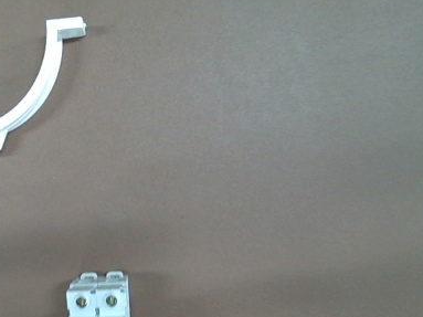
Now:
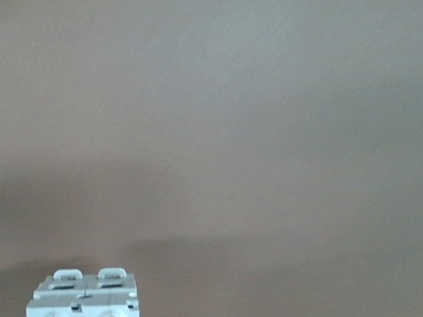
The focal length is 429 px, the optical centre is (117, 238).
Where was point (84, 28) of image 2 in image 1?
[155, 49]
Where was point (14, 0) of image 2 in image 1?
[107, 33]
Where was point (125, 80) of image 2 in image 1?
[185, 85]
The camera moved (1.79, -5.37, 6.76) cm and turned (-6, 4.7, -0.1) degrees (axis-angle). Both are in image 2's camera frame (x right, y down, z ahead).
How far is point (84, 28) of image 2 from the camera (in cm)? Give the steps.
Match in image 1: (155, 49)
Lens distortion: small
Without the rotation = (155, 49) rotated by (6, -4.7, 0.1) degrees = (121, -7)
Shift in x = 121 - 84 = 37 px
Pixels from centre = 121 - 117 = 4 px
Depth = (focal length * move right - pixels from centre * move ahead) / shift = (429 * 1.79 - 4 * 6.76) / 37 = (767.91 - 27.04) / 37 = 740.87 / 37 = 20.0 cm
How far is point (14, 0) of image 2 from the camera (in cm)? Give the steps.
Match in image 1: (107, 33)
Lens distortion: small
Without the rotation = (107, 33) rotated by (6, -4.7, 0.1) degrees = (70, -27)
Shift in x = 70 - 14 = 56 px
Pixels from centre = 70 - 117 = -47 px
Depth = (focal length * move right - pixels from centre * move ahead) / shift = (429 * 1.79 - (-47) * 6.76) / 56 = (767.91 - (-317.72)) / 56 = 1085.63 / 56 = 19.4 cm
